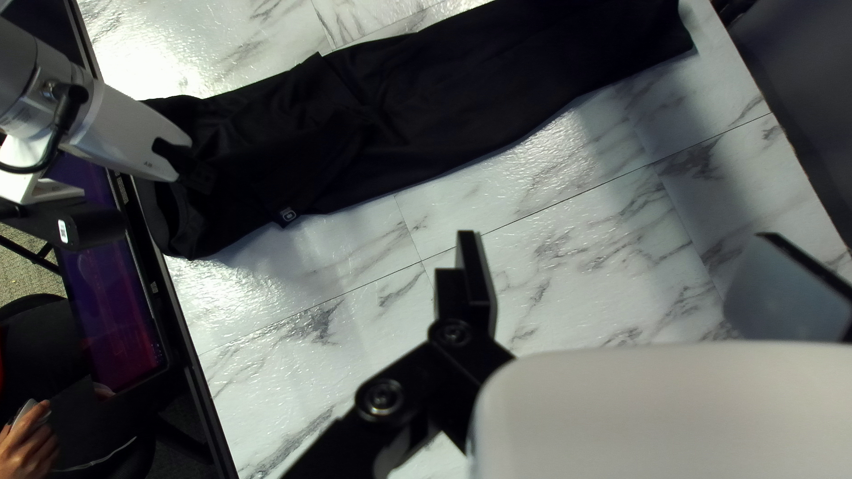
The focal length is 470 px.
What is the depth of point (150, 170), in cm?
43.3
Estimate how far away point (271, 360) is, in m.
0.580
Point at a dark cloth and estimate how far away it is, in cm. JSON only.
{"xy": [395, 108], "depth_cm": 59.6}
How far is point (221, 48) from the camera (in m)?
0.636
